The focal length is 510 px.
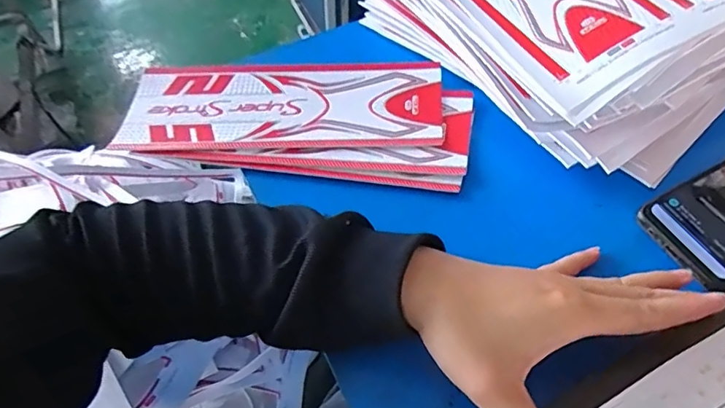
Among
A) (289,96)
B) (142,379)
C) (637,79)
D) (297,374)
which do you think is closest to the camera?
(637,79)

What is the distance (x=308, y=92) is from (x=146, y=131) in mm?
137

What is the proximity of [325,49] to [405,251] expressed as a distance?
325 mm

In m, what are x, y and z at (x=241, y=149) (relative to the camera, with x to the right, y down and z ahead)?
(-0.096, -0.043, 0.430)

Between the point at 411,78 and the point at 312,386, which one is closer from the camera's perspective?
the point at 411,78

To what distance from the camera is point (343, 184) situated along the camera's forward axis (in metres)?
0.399

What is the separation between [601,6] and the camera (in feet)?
1.212

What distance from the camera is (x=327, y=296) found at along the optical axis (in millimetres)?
280

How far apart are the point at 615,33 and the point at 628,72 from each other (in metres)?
0.037

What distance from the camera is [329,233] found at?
29.5 cm

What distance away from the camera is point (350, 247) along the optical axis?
0.940ft

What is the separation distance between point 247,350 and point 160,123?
0.302m

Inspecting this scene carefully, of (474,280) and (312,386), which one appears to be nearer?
(474,280)

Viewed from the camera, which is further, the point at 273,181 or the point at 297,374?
the point at 297,374

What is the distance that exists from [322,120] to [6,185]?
43.9cm

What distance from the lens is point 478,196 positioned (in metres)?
0.370

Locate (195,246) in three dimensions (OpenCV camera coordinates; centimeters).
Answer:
(-9.8, 2.6, 31.7)

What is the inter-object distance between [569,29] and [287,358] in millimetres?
495

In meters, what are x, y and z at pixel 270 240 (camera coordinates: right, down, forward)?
(-0.052, 0.021, 0.304)

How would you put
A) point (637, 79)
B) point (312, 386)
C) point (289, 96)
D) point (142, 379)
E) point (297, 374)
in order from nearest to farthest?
point (637, 79)
point (289, 96)
point (142, 379)
point (297, 374)
point (312, 386)

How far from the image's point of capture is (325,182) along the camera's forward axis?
1.317ft

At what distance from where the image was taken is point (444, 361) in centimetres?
24.7

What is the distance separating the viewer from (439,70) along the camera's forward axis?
45.0 cm
